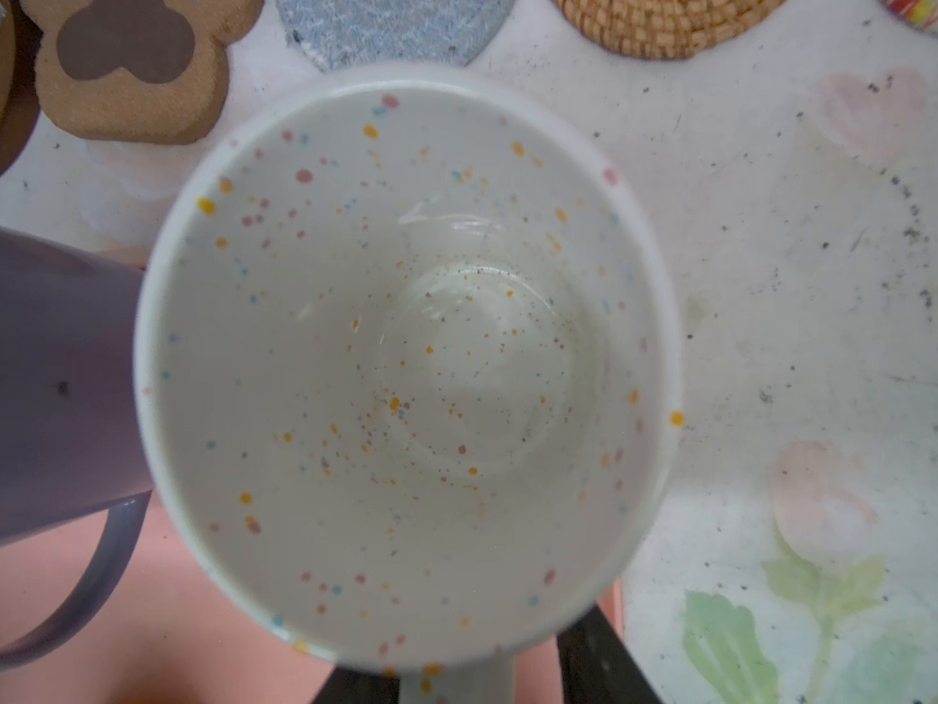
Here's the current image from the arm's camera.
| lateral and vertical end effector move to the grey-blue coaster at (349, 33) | 5.5 cm left, then 12.9 cm up |
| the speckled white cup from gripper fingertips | 7.8 cm |
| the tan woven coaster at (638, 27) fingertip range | 18.0 cm |
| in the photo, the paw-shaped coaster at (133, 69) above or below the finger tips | above |
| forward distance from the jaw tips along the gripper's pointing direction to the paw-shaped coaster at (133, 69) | 13.8 cm |
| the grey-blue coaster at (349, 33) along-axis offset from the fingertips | 13.1 cm |
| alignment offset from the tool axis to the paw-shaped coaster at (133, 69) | 15.0 cm left, then 11.9 cm up |
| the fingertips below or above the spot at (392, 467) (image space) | below |
